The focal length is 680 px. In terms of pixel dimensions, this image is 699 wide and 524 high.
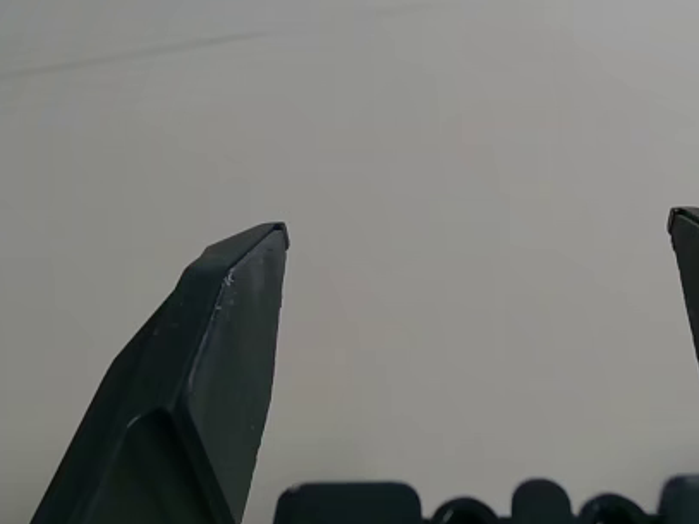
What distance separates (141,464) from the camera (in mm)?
80

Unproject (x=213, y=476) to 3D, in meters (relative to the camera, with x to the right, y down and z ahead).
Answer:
(-0.016, 0.026, 0.086)

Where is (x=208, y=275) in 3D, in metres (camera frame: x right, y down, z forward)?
(-0.020, 0.002, 0.100)

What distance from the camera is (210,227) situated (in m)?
0.304

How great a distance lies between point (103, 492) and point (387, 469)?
14.9cm

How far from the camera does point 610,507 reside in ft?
0.198

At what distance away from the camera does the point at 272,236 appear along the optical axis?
121mm

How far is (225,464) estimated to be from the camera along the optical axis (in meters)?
0.090

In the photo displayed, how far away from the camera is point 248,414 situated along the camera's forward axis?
0.101 metres

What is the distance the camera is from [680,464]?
0.193 meters

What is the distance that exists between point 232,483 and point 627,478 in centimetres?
14.6

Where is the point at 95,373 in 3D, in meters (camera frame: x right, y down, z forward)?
(-0.088, 0.039, 0.254)

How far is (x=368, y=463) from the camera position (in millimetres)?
215

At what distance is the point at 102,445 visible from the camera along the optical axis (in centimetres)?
7.6
